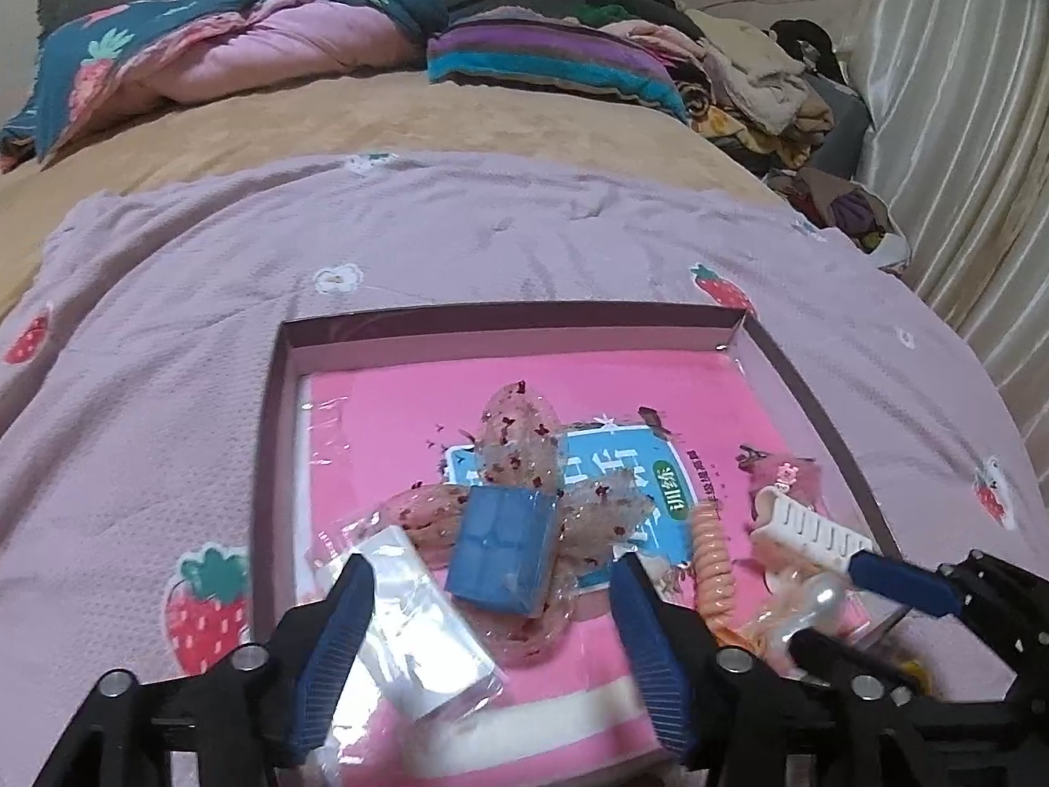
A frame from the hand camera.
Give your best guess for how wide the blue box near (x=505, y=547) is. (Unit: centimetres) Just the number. 3.4
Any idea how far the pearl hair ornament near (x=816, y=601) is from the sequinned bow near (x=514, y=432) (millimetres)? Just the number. 152
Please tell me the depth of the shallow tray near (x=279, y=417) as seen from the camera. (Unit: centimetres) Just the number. 21.5
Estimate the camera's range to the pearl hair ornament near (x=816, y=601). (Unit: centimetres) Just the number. 16.4
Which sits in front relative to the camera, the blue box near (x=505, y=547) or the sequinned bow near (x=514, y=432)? blue box
